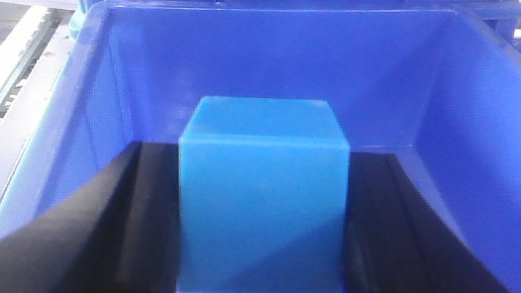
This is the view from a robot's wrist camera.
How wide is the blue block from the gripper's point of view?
1.3in

